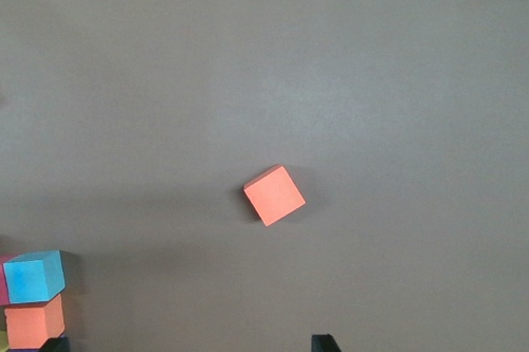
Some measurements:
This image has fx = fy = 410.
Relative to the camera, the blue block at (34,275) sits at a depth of 578 millimeters.
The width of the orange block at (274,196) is 62 millimeters.
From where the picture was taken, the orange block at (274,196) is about 550 millimeters away.
